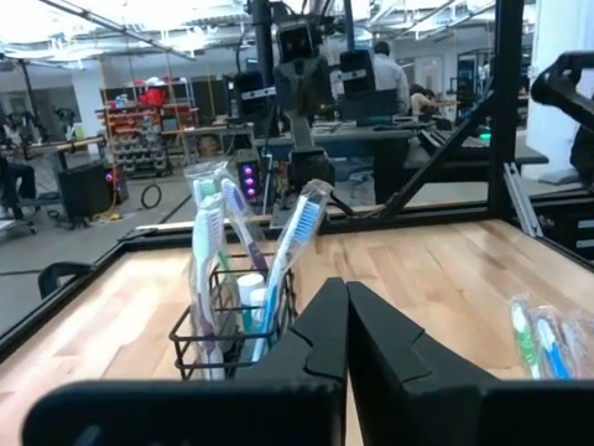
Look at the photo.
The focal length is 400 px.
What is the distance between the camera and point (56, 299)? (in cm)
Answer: Approximately 58cm.
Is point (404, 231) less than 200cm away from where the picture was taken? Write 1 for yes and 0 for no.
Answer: 1
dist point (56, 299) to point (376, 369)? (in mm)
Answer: Approximately 624mm.
